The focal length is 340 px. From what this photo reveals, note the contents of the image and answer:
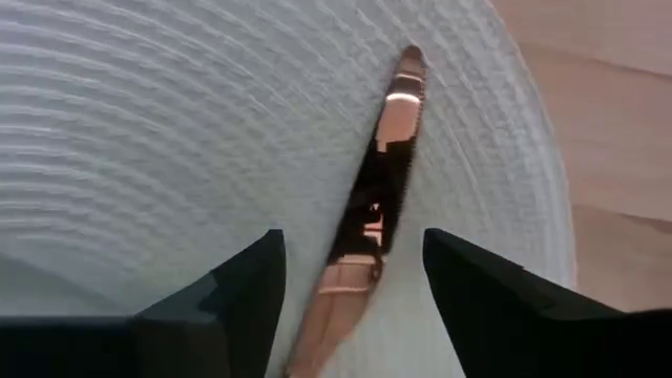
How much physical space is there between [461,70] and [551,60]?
2.9 centimetres

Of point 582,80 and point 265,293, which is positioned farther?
point 582,80

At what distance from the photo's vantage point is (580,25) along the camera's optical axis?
0.103 metres

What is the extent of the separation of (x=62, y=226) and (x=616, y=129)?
183mm

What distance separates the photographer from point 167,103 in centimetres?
10.1

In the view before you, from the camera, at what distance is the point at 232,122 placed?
0.104 m

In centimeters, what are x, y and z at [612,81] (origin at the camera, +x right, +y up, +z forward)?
(8.8, 3.4, 10.8)

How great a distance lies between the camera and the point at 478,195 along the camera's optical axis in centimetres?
11.4

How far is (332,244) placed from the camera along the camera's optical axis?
0.379 ft

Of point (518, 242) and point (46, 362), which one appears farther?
point (518, 242)

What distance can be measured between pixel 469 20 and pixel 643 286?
118 mm

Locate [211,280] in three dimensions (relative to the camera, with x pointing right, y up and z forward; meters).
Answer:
(-0.025, -0.019, 0.070)

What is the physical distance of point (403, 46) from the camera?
4.00 inches

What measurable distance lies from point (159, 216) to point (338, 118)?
6.5 centimetres

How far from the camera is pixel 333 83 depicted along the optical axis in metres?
0.103

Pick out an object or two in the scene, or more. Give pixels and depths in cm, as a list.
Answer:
- white mat (158, 137): 10.3 cm
- copper knife (380, 200): 11.3 cm

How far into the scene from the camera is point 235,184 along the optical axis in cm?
10.9

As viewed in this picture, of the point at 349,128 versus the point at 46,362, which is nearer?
the point at 46,362
